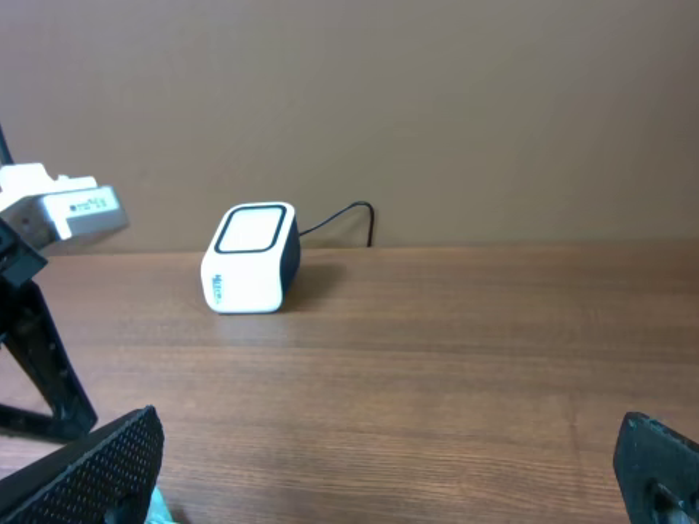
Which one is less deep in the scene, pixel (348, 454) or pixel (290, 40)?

pixel (348, 454)

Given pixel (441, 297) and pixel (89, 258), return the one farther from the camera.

pixel (89, 258)

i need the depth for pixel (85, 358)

19.2 inches

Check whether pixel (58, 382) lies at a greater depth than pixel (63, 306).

no

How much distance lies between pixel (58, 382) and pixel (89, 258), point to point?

22.5 inches

